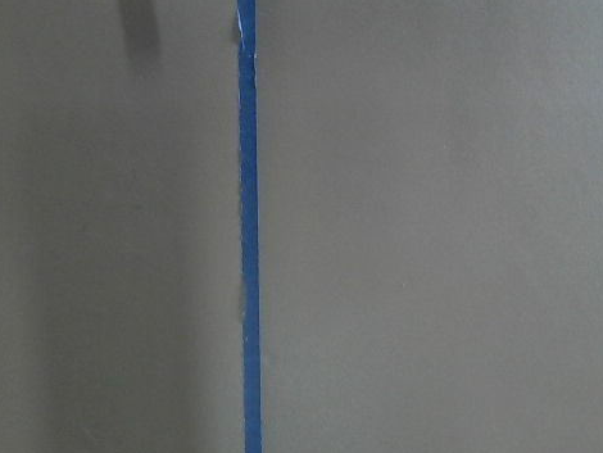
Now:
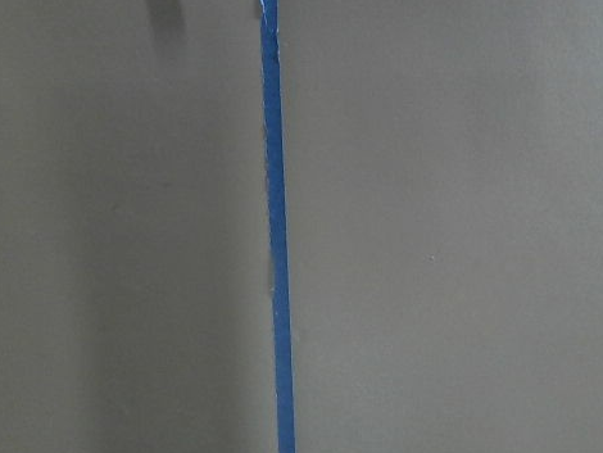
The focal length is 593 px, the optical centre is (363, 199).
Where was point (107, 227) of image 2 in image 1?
[75, 249]
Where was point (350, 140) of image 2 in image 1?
[325, 167]
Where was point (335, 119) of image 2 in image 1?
[310, 146]
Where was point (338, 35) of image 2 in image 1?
[315, 63]
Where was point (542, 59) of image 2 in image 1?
[513, 94]
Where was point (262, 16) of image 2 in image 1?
[240, 40]
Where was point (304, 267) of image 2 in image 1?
[276, 292]
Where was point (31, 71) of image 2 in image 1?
[0, 88]
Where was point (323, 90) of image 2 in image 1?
[300, 117]
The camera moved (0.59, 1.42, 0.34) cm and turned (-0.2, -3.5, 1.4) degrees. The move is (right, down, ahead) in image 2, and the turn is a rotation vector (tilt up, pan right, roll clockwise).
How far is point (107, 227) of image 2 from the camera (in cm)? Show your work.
Same point in image 1: (75, 249)
Lens distortion: small
Corrected for the turn = (75, 249) rotated by (0.2, 3.5, -1.4) degrees = (120, 252)
Parallax in y = 252 − 227 = 25 px
Pixels from centre = 252 − 199 = 53 px
Depth = (focal length × move down − pixels from centre × move ahead) / parallax = (593 × 1.42 − 53 × 0.34) / 25 = (842.06 − 18.02) / 25 = 824.04 / 25 = 33.0 cm
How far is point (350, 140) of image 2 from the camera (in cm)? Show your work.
Same point in image 1: (325, 167)
Lens distortion: small
Corrected for the turn = (325, 167) rotated by (0.2, 3.5, -1.4) degrees = (360, 165)
Parallax in y = 165 − 140 = 25 px
Pixels from centre = 165 − 199 = -34 px
Depth = (focal length × move down − pixels from centre × move ahead) / parallax = (593 × 1.42 − (-34) × 0.34) / 25 = (842.06 − (-11.56)) / 25 = 853.62 / 25 = 34.1 cm
